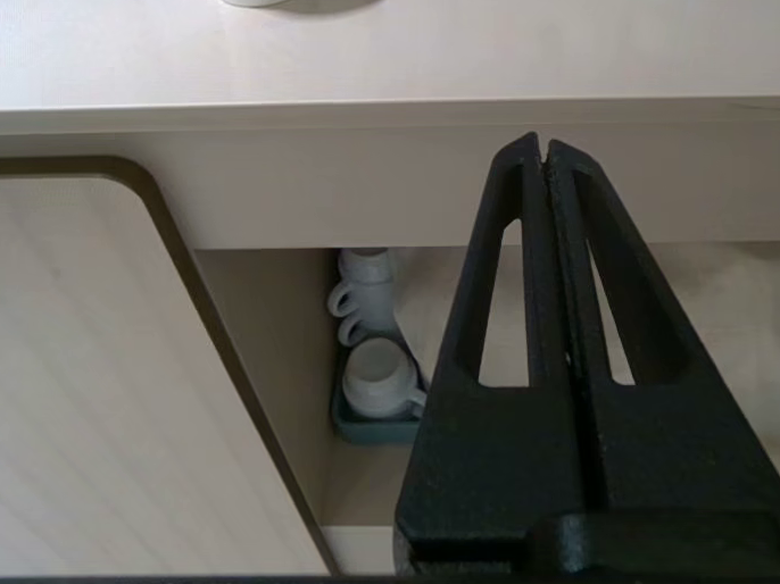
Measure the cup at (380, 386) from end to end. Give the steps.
Physical size: about 7.9 cm
Edge pixels: (363, 341), (393, 417)
Size in the image = sqrt((393 - 363)^2 + (417 - 341)^2) = 82 px
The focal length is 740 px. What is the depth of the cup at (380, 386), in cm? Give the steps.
Distance = focal length * physical size / size in the image = 740 * 7.9 / 82 = 71.3 cm
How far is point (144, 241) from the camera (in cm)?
39.2
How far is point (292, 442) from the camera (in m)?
0.60
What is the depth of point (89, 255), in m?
0.40
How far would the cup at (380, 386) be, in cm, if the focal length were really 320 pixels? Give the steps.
Distance = focal length * physical size / size in the image = 320 * 7.9 / 82 = 30.8 cm
